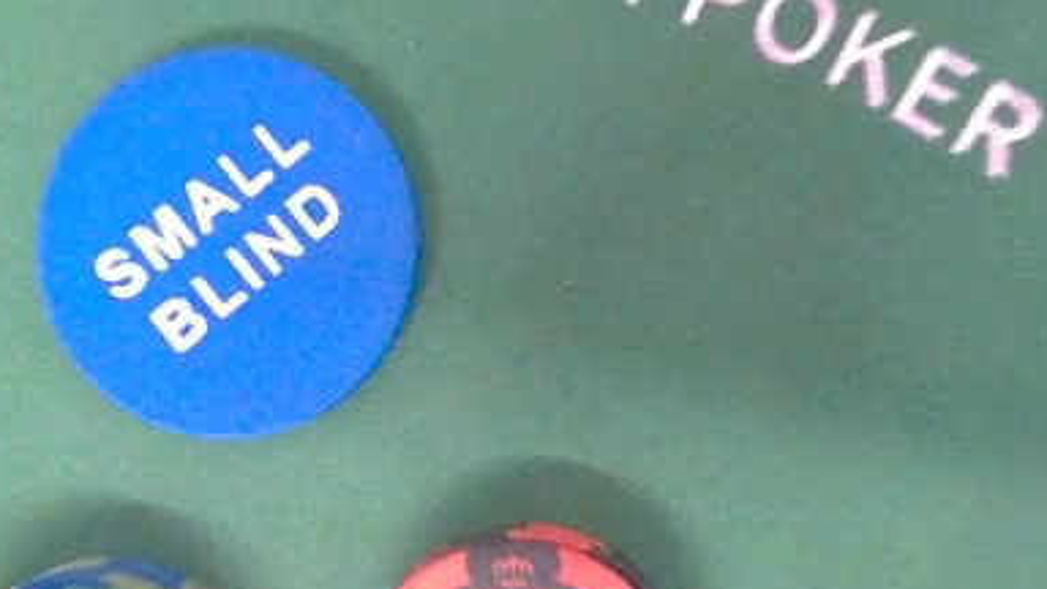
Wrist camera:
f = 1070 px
**Question:** If this image were displayed normally, would the blue disc located at 230,230 show up on the left or right half?
**Answer:** left

**Question:** A puck slides from the blue disc located at 230,230 horizontally toward the left border of the image. Will it go over the image's central vertical line?
**Answer:** no

